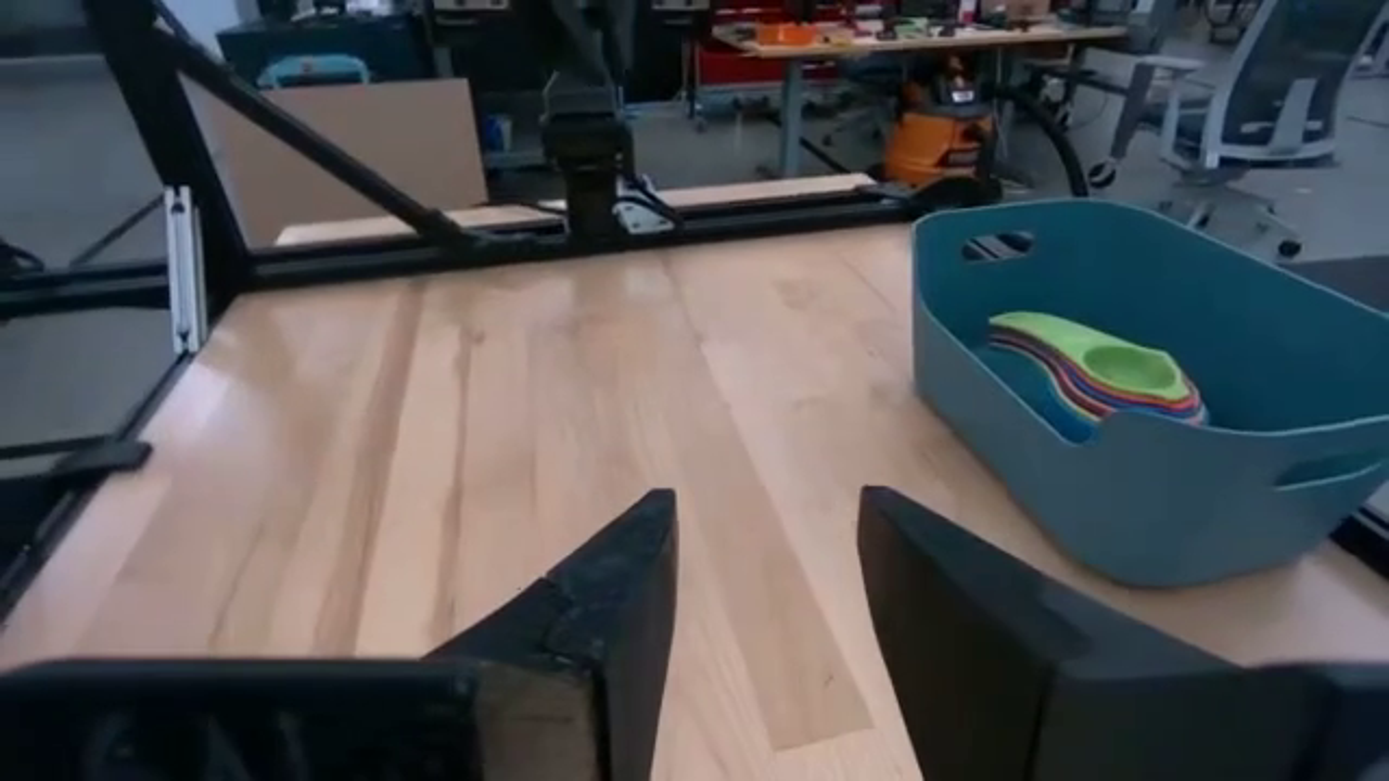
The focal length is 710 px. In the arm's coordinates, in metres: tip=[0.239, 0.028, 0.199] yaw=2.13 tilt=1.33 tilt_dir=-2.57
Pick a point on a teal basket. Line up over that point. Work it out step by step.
Teal basket: pixel (1183, 506)
Spot straight below the gripper: below the picture
Gap right in the picture: about 0.207 m
Gap up in the picture: about 0.157 m
Picture right, in the arm's axes = (cos(yaw), sin(yaw)) = (cos(2.13), sin(2.13)) = (-0.531, 0.848)
Picture up, in the arm's axes = (-sin(yaw), cos(yaw)) = (-0.848, -0.531)
Move = gap right * picture right + gap up * picture up = 0.207 * (-0.531, 0.848) + 0.157 * (-0.848, -0.531) = (-0.243, 0.092) m
Target = tip + move = (0.239, 0.028) + (-0.243, 0.092) = (-0.004, 0.120) m
Length of the move = sqrt((-0.243)^2 + 0.092^2) = 0.260 m
Lined up before moving (within 0.02 m)? 0.260 >= 0.02, so no
